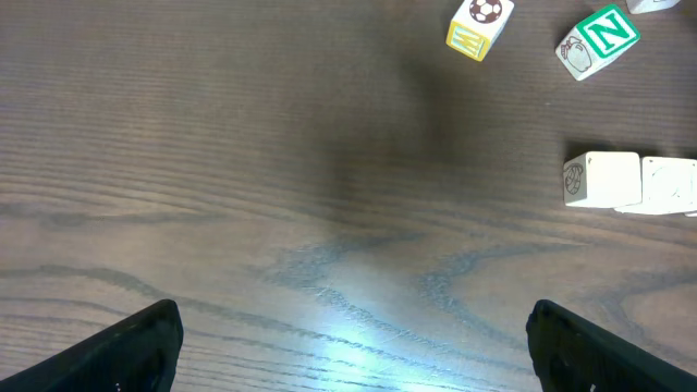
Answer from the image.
Q: What is the depth value of the surface at (163,196) in centimetres? Tell me briefly.
A: Measured from the camera, the surface at (163,196) is 27.1 cm away.
Q: How far back from the lens is the surface at (529,32) in centimetres? Tell me briefly.
A: Along the camera's viewing axis, the surface at (529,32) is 25.6 cm out.
Q: Find the distance between the surface at (535,96) and the camera. Answer in centimetres. Tell me briefly.
A: The distance from the camera to the surface at (535,96) is 24.9 cm.
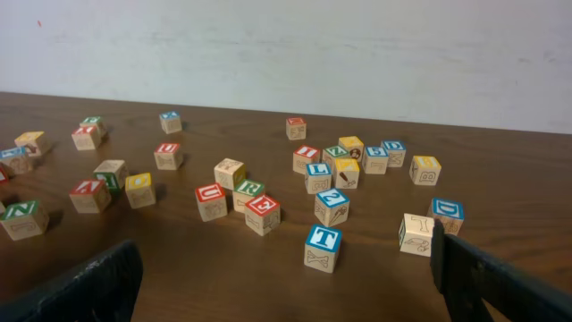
Q: What is the depth value of the surface at (258,143) in centimetres? Tell me briefly.
A: Measured from the camera, the surface at (258,143) is 51.2 cm away.
Q: How far back from the lens is the surface at (211,69) in centimetres? Tell me briefly.
A: Along the camera's viewing axis, the surface at (211,69) is 61.3 cm out.
Q: Find the distance between the surface at (492,133) and the camera. Answer in centimetres. Tell me briefly.
A: The distance from the camera to the surface at (492,133) is 54.9 cm.
